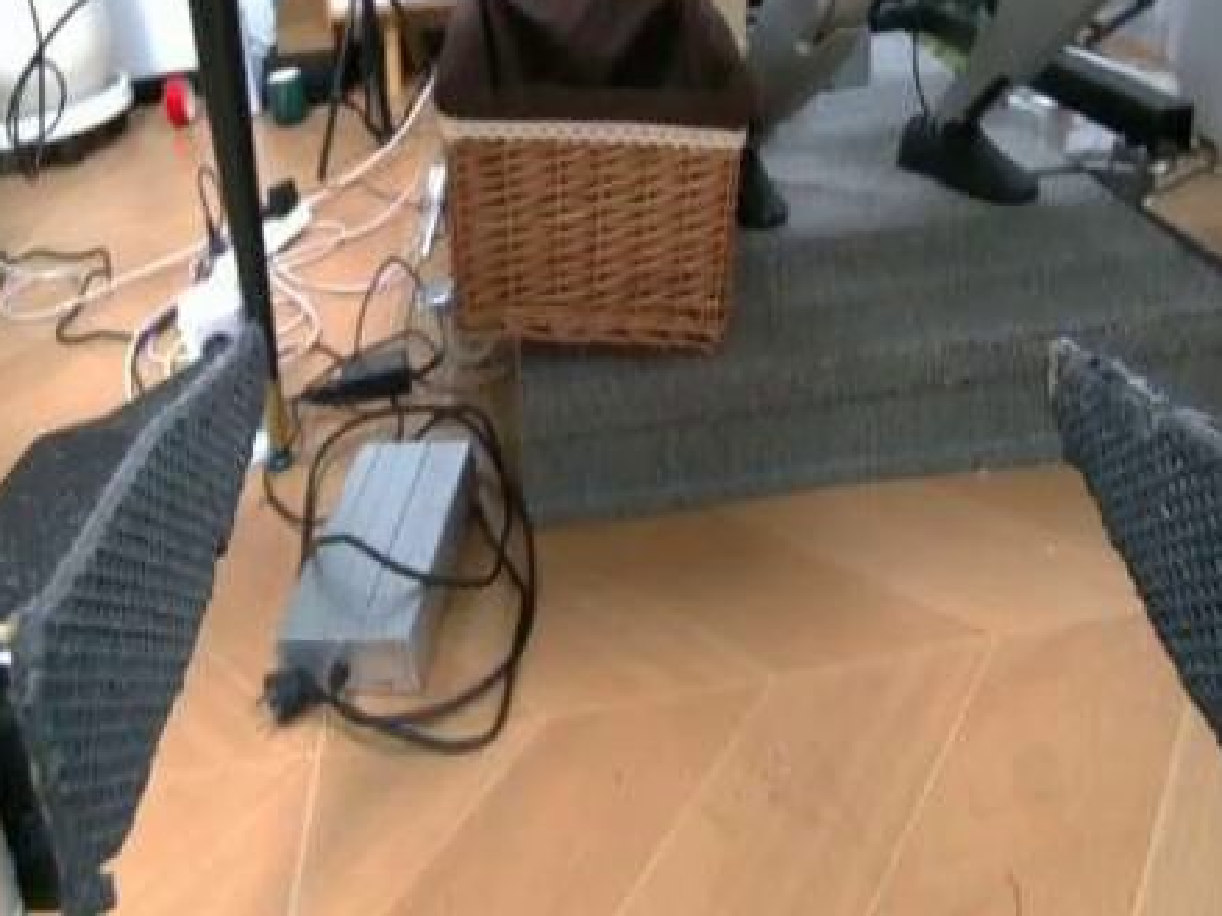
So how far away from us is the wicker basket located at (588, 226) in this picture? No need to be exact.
Its depth is about 925 mm.
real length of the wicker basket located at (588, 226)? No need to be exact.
It comes to about 293 mm.
